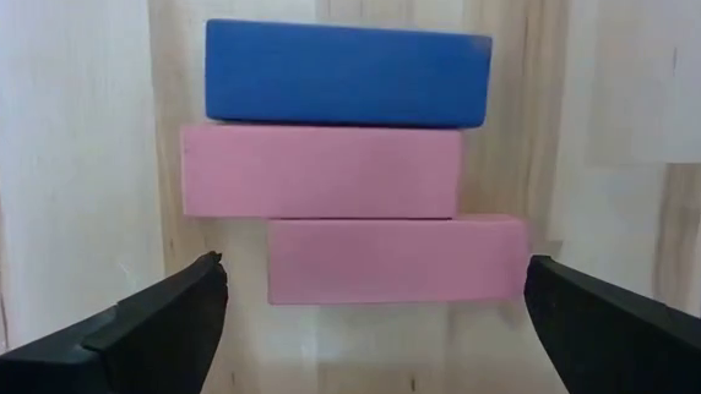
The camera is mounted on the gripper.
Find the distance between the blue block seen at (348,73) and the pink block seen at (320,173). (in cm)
~2.7 cm
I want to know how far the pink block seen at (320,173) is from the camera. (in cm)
~10.5 cm
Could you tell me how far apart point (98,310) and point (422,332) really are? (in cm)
~10.0 cm
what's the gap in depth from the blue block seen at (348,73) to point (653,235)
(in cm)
~3.3 cm
